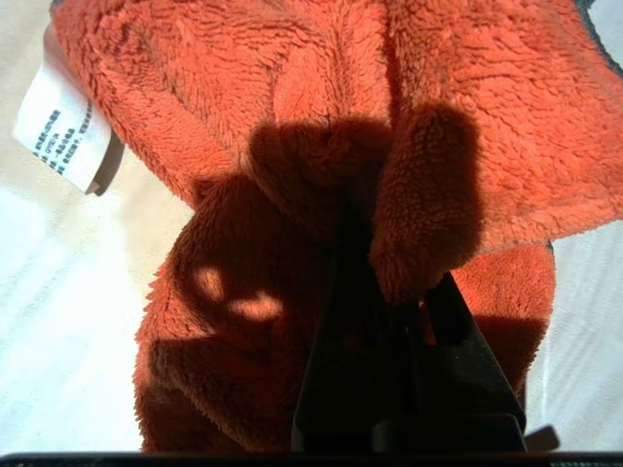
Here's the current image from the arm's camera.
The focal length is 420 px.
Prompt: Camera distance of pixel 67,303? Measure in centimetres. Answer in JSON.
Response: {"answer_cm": 15.1}

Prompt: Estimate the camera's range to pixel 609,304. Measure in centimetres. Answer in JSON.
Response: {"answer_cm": 15.5}

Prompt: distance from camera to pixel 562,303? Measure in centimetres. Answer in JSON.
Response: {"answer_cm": 15.5}

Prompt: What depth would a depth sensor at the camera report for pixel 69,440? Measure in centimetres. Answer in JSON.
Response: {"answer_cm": 15.3}

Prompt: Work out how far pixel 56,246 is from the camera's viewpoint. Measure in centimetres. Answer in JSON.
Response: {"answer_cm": 15.0}

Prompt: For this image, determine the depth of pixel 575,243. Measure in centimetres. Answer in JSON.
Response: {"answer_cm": 15.3}

